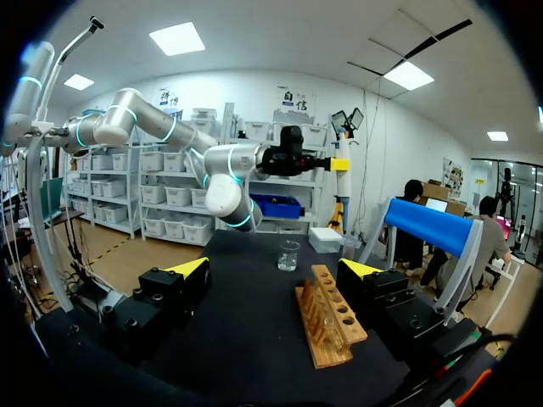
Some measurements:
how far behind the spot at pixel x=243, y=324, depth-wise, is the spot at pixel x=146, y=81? 1.77 metres
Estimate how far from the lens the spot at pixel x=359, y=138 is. 2.49 metres
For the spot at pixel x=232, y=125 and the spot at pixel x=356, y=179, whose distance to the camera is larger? the spot at pixel x=356, y=179
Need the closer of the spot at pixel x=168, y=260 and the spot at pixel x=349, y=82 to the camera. the spot at pixel x=168, y=260
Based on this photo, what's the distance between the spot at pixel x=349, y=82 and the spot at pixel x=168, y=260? 3.59 metres
